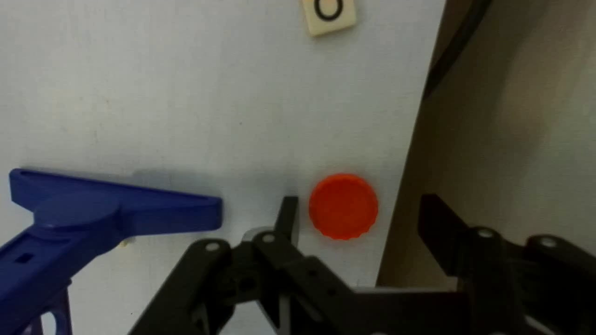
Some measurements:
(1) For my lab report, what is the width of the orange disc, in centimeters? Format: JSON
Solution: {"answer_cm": 3.1}
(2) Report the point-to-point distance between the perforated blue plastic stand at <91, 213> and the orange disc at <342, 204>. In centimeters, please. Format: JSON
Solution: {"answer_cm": 10.3}
